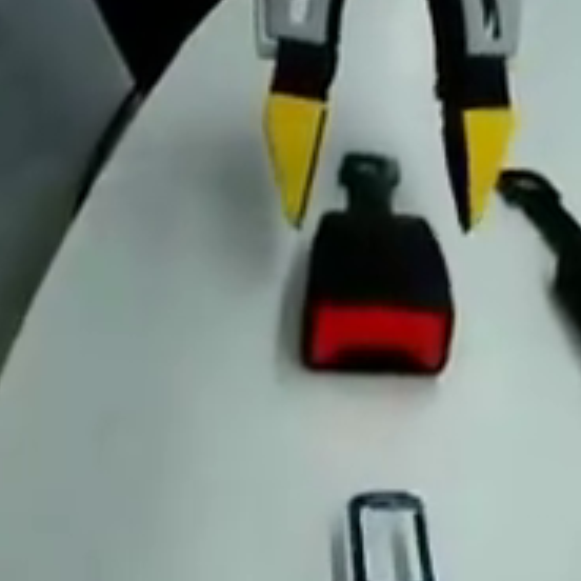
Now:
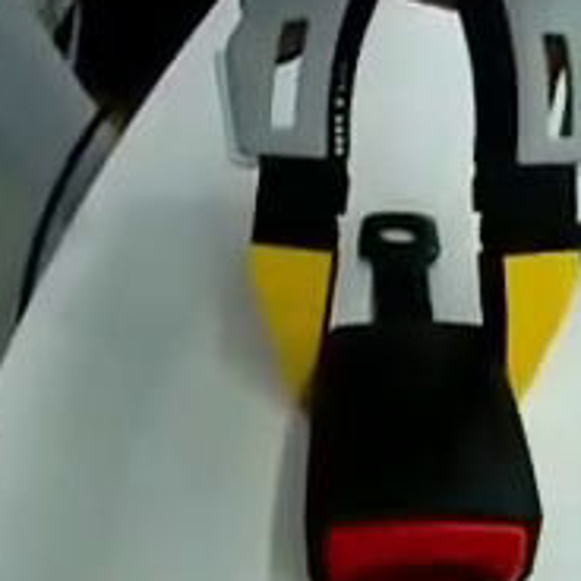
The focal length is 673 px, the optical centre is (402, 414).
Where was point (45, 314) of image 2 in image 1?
[96, 207]
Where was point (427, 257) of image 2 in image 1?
[389, 183]
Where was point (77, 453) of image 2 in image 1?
[130, 290]
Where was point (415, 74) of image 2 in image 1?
[382, 62]
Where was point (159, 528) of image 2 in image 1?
[193, 333]
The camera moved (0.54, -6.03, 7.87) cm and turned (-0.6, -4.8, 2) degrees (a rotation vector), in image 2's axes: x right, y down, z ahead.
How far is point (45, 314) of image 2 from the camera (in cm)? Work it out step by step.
In image 1: (96, 207)
Lens distortion: too large to triangulate
Estimated depth: about 21.6 cm
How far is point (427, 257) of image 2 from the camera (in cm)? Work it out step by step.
In image 1: (389, 183)
Lens distortion: too large to triangulate
Estimated depth: about 23.5 cm
